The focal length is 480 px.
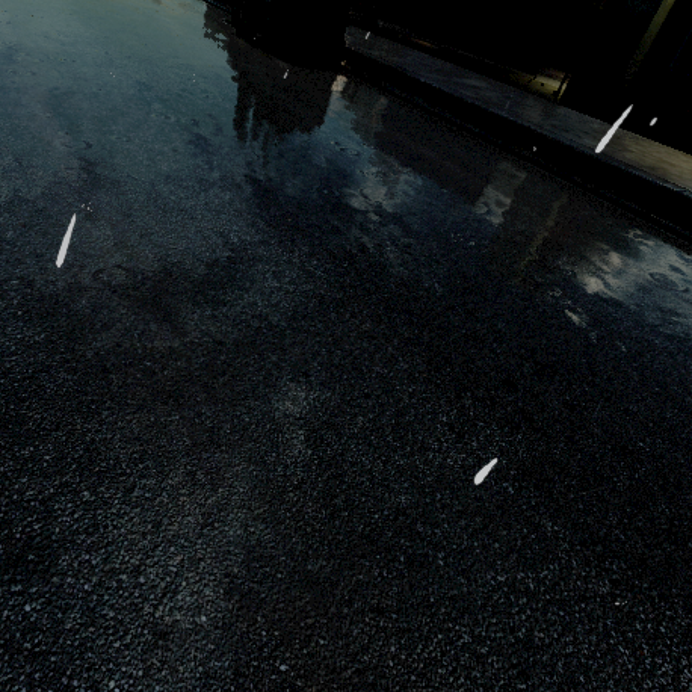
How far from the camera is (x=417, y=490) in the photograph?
5.90 feet

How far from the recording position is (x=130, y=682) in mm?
1118

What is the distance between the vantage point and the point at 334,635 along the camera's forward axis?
4.37ft

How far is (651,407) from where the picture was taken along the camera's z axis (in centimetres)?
260

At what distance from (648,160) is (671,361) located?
4.71m

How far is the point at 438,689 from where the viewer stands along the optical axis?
51.2 inches

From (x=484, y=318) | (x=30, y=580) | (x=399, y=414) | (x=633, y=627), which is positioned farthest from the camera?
(x=484, y=318)

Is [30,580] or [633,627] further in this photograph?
[633,627]

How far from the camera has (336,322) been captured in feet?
8.22

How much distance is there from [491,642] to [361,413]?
0.90m

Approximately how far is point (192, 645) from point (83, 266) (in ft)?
6.17

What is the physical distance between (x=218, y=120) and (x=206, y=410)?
3.95 metres

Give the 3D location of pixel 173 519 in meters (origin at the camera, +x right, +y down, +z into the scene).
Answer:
(-0.54, 0.54, 1.46)

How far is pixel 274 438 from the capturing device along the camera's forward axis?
5.93ft

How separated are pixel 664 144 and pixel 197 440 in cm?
956

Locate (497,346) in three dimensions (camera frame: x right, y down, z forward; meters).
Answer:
(0.81, 0.00, 2.70)

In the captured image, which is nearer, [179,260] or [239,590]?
[239,590]

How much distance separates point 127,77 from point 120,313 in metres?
4.48

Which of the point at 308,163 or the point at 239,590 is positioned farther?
the point at 308,163

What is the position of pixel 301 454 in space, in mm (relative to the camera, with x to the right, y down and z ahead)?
(-172, 400, 1787)

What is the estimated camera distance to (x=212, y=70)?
648 cm

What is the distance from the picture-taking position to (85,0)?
881 centimetres

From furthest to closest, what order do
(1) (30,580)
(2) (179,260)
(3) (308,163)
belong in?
1. (3) (308,163)
2. (2) (179,260)
3. (1) (30,580)
